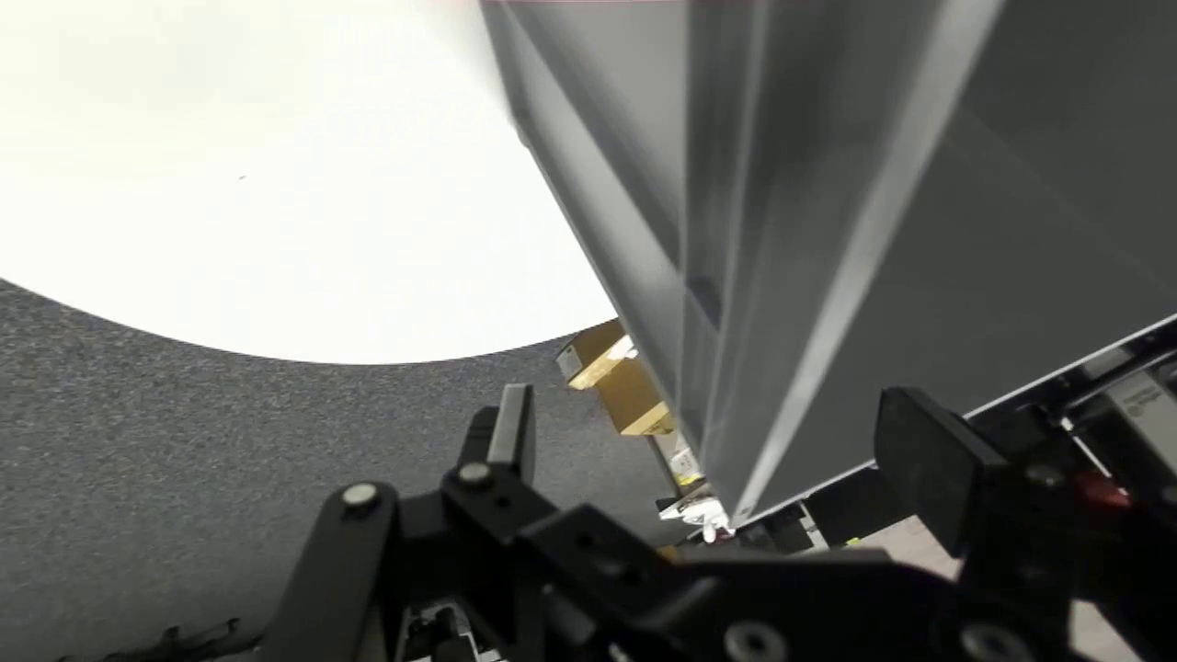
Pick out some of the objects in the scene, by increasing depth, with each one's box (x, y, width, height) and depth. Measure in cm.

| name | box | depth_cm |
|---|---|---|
| brown cardboard box | [597, 359, 78, 77] | 252.7 |
| brown cardboard box | [556, 319, 70, 71] | 253.2 |

